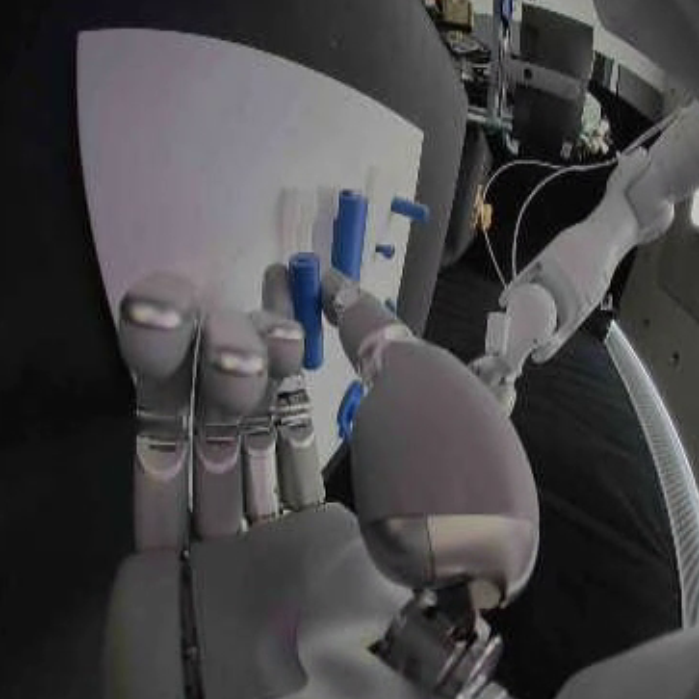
Give the depth of the spot at (432, 151) relative to the camera. Round it.
~39 cm
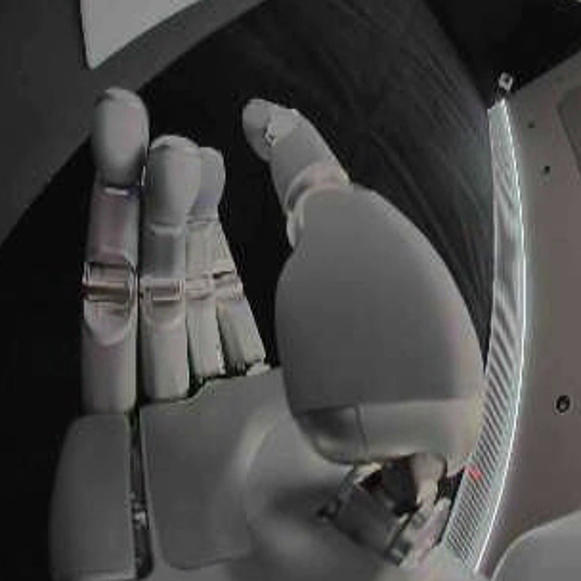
Give the depth of the spot at (136, 83) relative to the camera. Round it.
~19 cm
